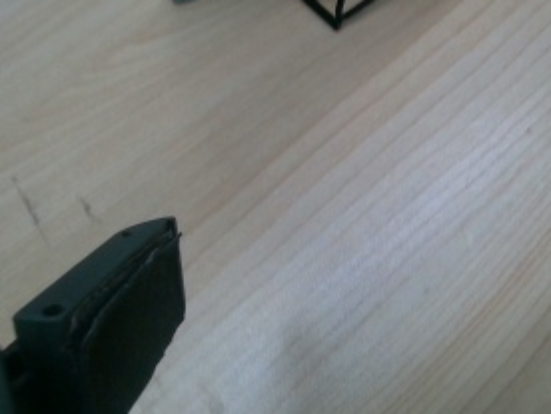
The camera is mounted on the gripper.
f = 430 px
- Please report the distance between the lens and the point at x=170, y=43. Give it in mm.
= 224
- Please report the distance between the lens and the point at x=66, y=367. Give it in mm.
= 63
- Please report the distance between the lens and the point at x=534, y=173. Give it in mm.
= 161
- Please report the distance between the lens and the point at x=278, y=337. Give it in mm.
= 161
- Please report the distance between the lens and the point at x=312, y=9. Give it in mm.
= 212
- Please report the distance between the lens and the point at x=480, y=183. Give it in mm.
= 165
